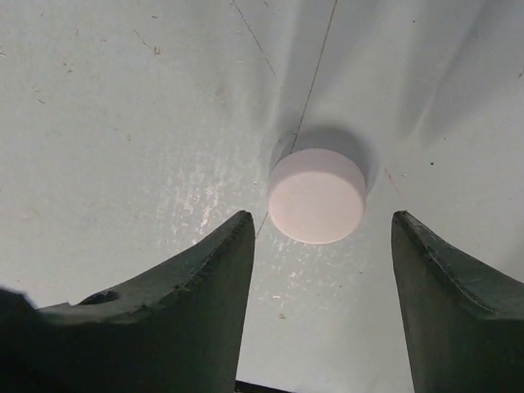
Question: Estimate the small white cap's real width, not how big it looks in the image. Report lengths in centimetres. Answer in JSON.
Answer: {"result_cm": 3.6}

